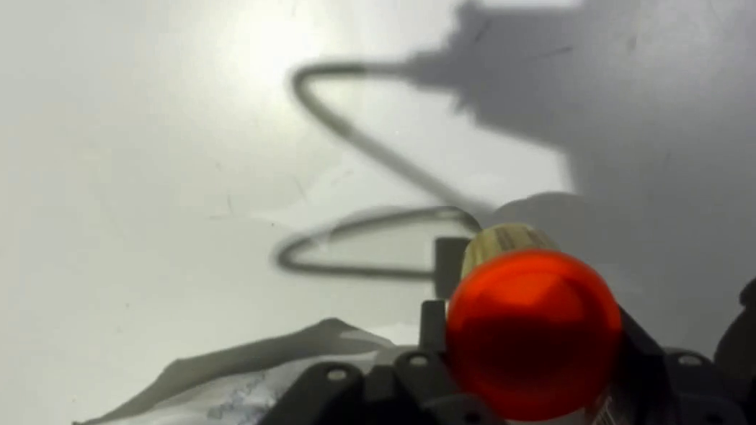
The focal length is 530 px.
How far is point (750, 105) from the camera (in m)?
0.22
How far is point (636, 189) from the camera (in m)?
0.23
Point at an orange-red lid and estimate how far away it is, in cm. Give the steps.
Pixel: (534, 329)
Edges: (446, 335), (620, 335)
Size in the image = 620 - 446 = 174 px
True size: about 4.8 cm
Distance = focal length * true size / size in the image = 530 * 4.8 / 174 = 14.6 cm
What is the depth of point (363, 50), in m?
0.21
